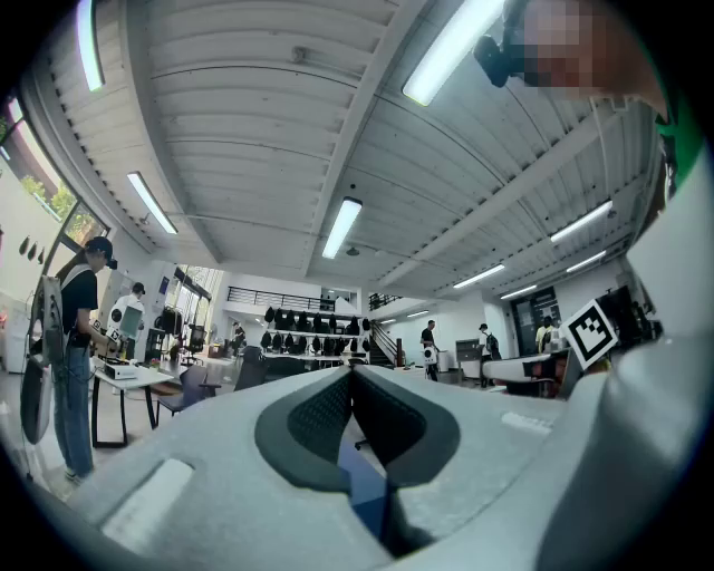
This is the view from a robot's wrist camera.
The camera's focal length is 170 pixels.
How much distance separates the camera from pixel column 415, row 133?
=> 1.21 m
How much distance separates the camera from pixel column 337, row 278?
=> 4.16 m
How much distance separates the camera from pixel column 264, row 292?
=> 5.91 m
